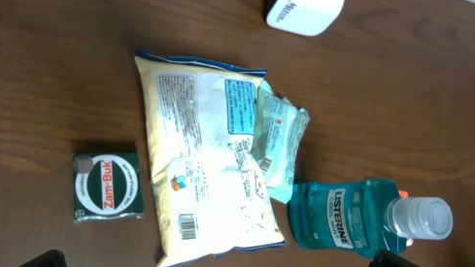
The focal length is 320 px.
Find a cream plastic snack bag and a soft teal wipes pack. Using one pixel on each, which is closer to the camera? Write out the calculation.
Cream plastic snack bag: pixel (209, 186), depth ≈ 30.8 cm
Soft teal wipes pack: pixel (283, 119), depth ≈ 36.1 cm
Compare the depths: 30.8 < 36.1
Closer to the camera: cream plastic snack bag
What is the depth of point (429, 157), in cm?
48.6
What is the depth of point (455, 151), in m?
0.510
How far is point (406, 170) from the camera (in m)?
0.464
